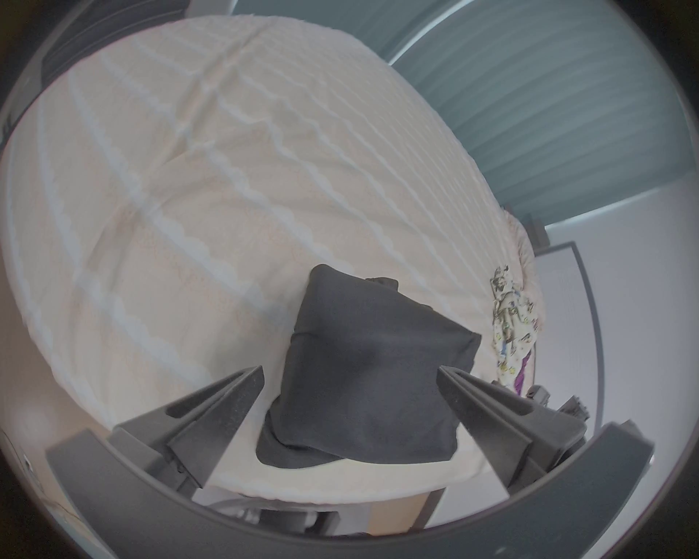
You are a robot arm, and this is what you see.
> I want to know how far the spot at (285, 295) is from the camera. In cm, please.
15.8 cm
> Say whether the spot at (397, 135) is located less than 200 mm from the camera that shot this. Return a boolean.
False
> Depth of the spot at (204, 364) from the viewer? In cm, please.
11.0 cm
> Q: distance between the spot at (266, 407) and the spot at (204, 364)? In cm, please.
5.8 cm
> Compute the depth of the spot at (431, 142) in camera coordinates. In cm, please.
49.4 cm
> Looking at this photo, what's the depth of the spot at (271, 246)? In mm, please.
160 mm
